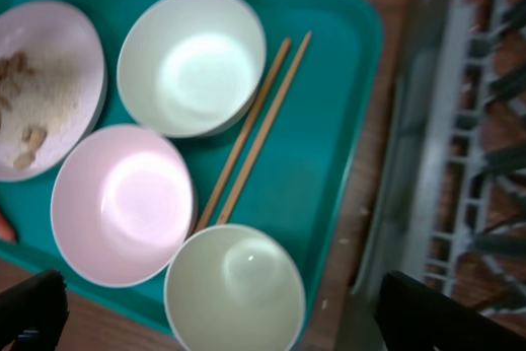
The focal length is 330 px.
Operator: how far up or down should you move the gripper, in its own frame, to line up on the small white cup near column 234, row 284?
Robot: down by 11.4 centimeters
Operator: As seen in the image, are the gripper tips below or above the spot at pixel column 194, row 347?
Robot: above
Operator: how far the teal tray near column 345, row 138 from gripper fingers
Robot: about 19.3 centimeters
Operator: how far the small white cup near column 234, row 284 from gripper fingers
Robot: about 16.5 centimeters
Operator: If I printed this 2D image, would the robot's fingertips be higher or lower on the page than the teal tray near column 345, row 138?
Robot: lower
